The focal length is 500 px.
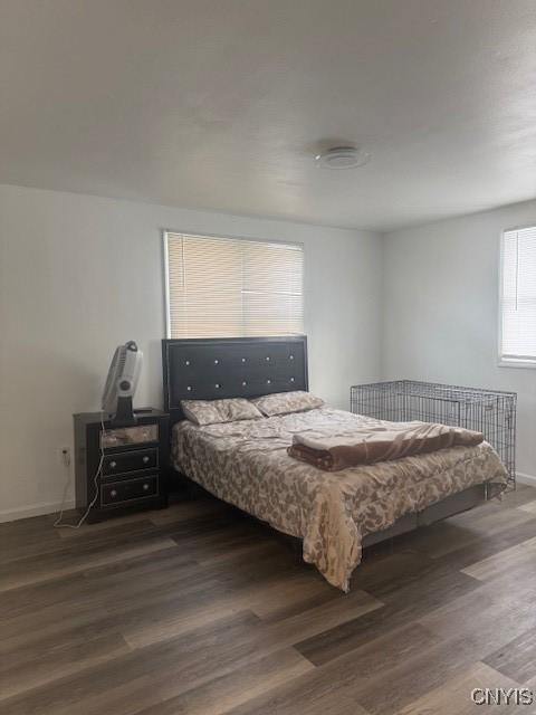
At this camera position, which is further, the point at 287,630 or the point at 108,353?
the point at 108,353

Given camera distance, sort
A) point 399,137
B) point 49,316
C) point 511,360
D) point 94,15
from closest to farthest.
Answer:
point 94,15 → point 399,137 → point 49,316 → point 511,360

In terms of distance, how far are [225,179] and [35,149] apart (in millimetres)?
1199

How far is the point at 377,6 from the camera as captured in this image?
1.59 metres

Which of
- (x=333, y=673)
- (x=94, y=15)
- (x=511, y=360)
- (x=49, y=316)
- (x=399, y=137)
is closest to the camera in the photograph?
(x=94, y=15)

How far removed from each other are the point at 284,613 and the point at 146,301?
8.83ft

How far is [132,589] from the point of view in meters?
2.70

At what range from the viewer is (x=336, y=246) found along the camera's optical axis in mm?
5344

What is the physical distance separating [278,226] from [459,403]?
2.35 m

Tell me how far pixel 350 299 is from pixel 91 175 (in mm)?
3028

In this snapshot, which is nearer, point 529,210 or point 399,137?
point 399,137

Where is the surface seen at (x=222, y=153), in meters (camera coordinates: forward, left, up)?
(2.94, 0.26, 1.19)

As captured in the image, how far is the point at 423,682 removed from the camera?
1.96m

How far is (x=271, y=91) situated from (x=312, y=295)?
3116mm

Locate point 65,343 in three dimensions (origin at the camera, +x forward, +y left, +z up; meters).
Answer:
(3.84, 1.54, 0.11)

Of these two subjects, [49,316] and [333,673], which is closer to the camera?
[333,673]

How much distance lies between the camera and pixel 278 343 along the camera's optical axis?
487cm

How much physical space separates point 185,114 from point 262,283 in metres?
2.53

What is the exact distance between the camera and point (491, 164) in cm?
322

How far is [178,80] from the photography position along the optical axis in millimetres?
2061

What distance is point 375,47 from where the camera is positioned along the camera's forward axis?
1.83 meters

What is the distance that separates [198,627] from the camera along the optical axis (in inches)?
92.6

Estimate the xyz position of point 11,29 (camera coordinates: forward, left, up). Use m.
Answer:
(1.71, 0.87, 1.11)
